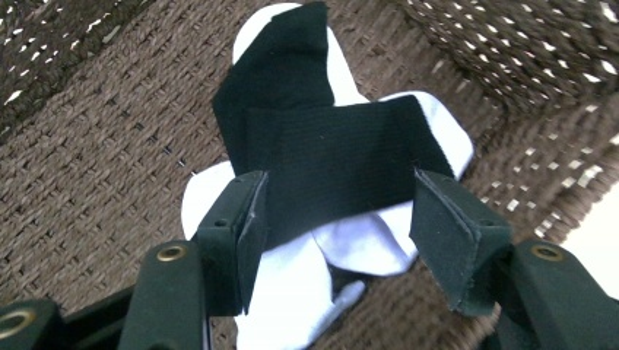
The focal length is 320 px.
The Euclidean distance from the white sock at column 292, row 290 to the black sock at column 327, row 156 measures 9.2 centimetres.
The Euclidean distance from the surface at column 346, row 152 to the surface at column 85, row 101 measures 17.8 centimetres.
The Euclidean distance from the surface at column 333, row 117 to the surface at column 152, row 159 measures 12.6 centimetres.
